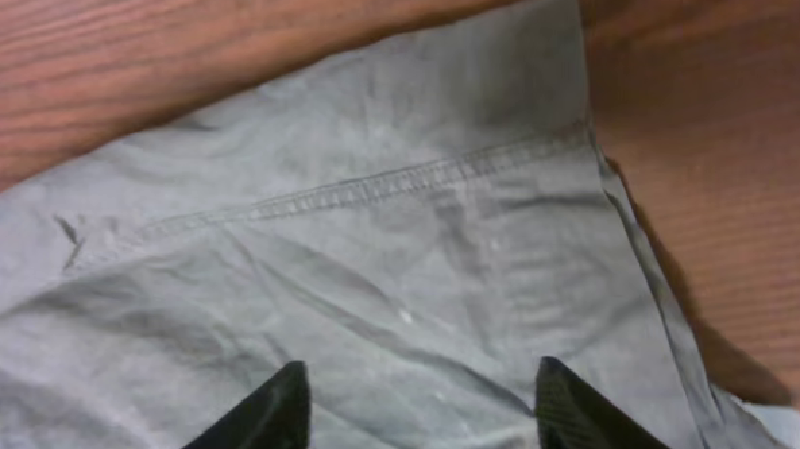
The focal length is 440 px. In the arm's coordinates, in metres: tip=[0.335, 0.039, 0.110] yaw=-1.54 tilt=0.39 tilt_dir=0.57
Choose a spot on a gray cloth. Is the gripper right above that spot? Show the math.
Gray cloth: pixel (367, 224)
Spot straight below the gripper: (471, 282)
Offset right in the image: about -0.052 m
Offset up in the image: about 0.027 m
Image right, in the arm's axes = (cos(yaw), sin(yaw)) = (cos(-1.54), sin(-1.54)) = (0.031, -1.000)
Image up, in the arm's axes = (-sin(yaw), cos(yaw)) = (1.000, 0.031)
Move = offset right * image right + offset up * image up = -0.052 * (0.031, -1.000) + 0.027 * (1.000, 0.031) = (0.025, 0.053) m
Target = tip + move = (0.335, 0.039) + (0.025, 0.053) = (0.360, 0.092) m
Distance to move = sqrt(0.025^2 + 0.053^2) = 0.059 m
Lined up (within 0.02 m)? 0.059 >= 0.02, so no
